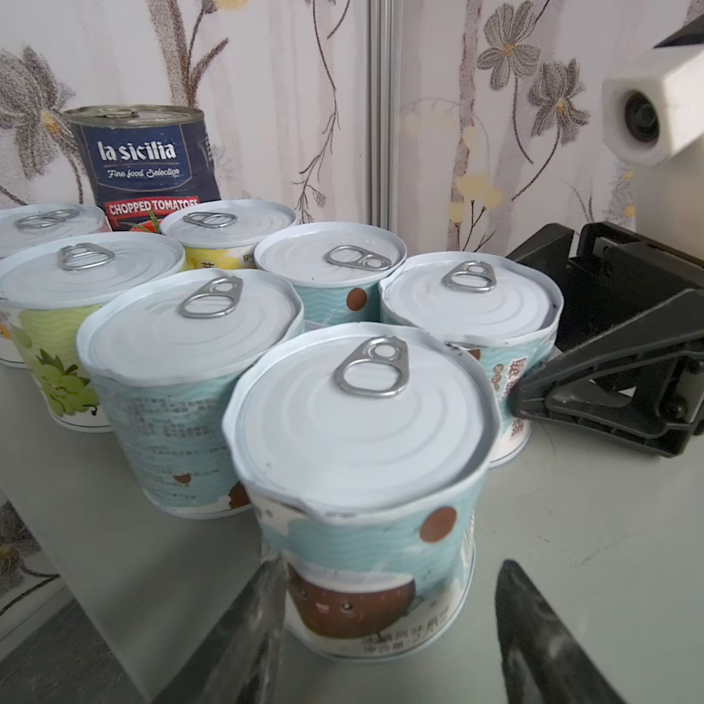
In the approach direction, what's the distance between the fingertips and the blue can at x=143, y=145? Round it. Approx. 18 cm
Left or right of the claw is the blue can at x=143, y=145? Left
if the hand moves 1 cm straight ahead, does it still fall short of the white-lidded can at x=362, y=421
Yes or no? Yes
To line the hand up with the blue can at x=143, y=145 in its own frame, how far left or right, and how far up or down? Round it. Left by 13 cm and up by 8 cm
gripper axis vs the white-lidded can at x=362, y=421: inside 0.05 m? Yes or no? Yes
